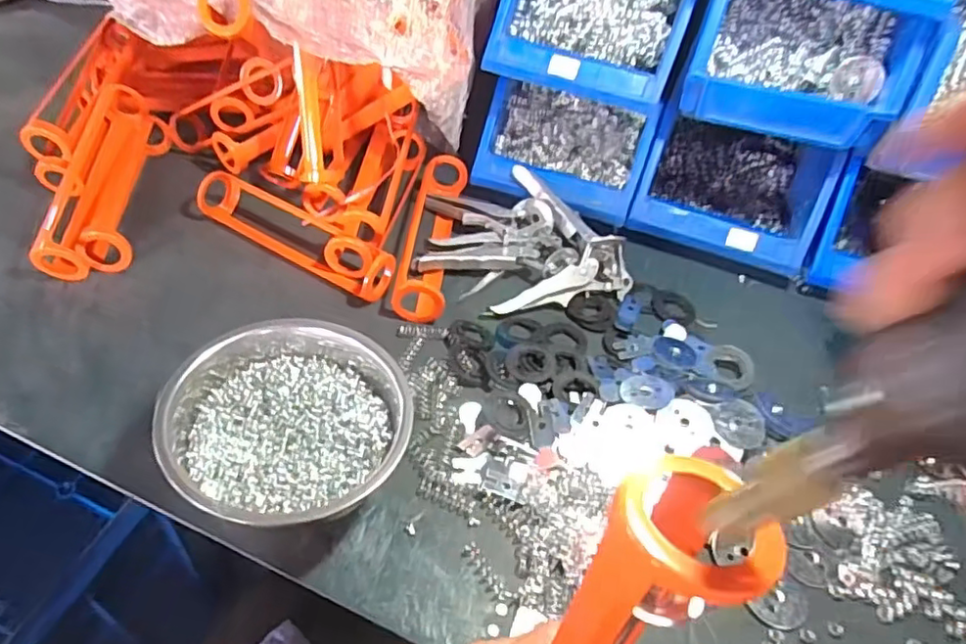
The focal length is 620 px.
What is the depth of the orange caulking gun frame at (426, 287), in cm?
69.2
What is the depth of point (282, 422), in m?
0.46
